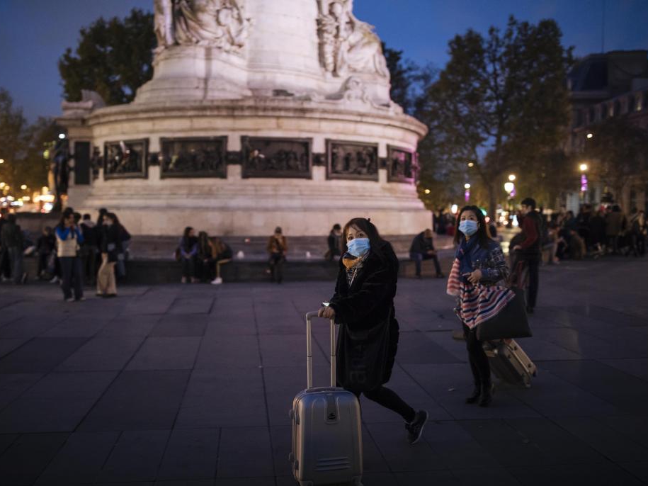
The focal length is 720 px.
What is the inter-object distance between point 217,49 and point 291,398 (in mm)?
16736

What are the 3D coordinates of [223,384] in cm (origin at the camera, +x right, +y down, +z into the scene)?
(-97, 136, 691)

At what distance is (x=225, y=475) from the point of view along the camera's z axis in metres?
4.61

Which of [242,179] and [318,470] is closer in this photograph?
[318,470]

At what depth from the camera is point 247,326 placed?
10204mm

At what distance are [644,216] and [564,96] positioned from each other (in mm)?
19503

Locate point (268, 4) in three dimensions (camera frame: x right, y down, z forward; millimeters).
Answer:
(-1759, -7491, 22576)

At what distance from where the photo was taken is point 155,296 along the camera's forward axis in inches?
541

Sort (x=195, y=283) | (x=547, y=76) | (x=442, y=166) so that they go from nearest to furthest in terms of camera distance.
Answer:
(x=195, y=283) < (x=547, y=76) < (x=442, y=166)

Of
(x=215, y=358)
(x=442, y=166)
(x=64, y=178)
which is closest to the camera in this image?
(x=215, y=358)

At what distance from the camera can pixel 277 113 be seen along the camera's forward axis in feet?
65.0

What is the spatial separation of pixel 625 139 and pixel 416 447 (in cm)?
5284

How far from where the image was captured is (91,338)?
9296mm

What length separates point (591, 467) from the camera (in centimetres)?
470

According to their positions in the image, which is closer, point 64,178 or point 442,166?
point 64,178

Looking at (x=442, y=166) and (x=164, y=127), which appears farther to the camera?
(x=442, y=166)

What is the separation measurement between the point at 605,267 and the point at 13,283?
52.2ft

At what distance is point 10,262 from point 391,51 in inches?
1595

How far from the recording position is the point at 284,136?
789 inches

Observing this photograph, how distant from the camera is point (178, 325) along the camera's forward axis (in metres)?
10.3

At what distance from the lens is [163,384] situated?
6.91 meters

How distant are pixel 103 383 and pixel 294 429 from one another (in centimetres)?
323

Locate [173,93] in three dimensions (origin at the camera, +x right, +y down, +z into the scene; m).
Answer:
(-4.37, -4.32, 20.85)
